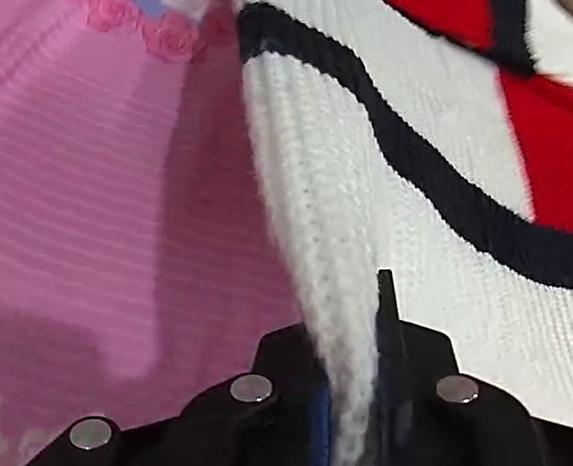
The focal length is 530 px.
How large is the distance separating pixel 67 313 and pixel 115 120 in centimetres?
9.4

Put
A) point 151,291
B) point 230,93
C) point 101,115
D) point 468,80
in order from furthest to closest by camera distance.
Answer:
1. point 468,80
2. point 230,93
3. point 101,115
4. point 151,291

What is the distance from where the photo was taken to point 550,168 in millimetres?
323

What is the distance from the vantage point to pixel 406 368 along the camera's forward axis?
9.1 centimetres

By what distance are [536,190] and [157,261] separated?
23.4 cm

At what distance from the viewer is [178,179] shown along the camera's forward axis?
0.222 m

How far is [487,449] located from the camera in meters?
0.067

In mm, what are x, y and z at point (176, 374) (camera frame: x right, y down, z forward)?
(-39, 49, 175)

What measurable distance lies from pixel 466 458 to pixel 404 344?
0.029 meters

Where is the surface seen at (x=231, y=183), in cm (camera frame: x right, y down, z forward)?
(-2.4, -2.2, 23.2)

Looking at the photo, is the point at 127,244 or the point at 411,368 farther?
the point at 127,244

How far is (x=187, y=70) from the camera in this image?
25.7 cm

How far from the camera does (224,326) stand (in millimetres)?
193

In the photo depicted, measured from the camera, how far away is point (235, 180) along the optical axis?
0.234 m

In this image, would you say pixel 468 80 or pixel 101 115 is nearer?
pixel 101 115

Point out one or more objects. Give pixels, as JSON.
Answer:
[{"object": "white knit sweater", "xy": [441, 151]}]

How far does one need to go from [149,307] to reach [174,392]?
0.033 meters

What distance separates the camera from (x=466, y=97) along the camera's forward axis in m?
0.326
